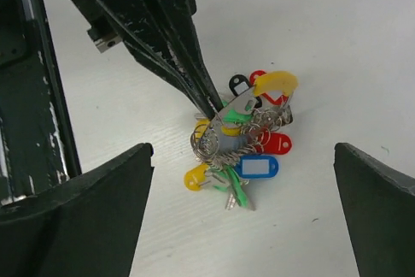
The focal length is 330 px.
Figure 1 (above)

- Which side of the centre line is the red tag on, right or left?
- Right.
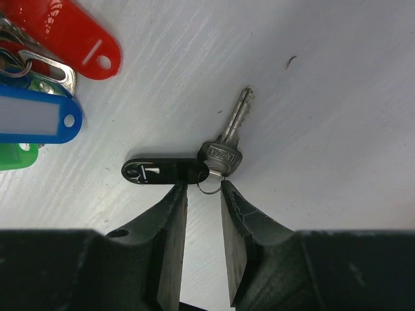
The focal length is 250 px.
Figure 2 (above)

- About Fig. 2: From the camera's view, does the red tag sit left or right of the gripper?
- Left.
